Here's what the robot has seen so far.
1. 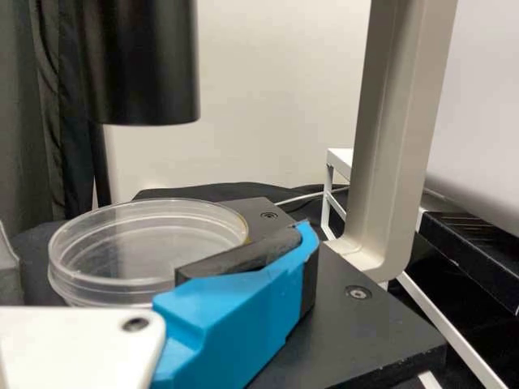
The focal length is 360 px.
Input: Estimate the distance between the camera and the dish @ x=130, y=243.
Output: Approximately 17.9 cm.
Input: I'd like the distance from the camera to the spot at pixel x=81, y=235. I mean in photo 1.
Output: Estimated at 17.0 cm.
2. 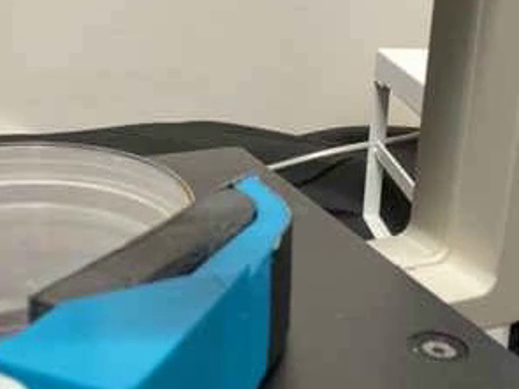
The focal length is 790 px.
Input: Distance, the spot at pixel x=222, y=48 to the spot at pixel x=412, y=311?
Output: The distance is about 80.4 cm.
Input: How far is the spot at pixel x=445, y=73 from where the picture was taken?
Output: Maybe 23.4 cm.
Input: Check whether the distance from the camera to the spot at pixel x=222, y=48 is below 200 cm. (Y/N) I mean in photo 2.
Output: Y
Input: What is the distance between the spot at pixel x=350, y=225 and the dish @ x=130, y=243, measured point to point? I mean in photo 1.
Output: Looks like 14.3 cm.
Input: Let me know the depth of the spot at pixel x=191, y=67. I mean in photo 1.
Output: About 13.6 cm.
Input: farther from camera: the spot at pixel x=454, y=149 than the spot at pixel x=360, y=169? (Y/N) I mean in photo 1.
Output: Y
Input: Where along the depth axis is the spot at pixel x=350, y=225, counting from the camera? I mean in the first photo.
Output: Estimated at 24.8 cm.
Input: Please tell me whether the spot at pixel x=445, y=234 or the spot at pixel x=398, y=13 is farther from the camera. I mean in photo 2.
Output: It's the spot at pixel x=398, y=13.
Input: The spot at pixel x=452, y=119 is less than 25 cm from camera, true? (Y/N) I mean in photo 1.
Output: N
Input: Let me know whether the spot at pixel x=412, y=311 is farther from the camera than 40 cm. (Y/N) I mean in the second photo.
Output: N
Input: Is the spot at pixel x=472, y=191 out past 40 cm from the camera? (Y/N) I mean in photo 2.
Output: N
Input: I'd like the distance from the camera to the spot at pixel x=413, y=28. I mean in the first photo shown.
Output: Looks like 18.1 cm.
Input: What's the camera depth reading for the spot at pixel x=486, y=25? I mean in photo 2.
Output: 21.6 cm or so.
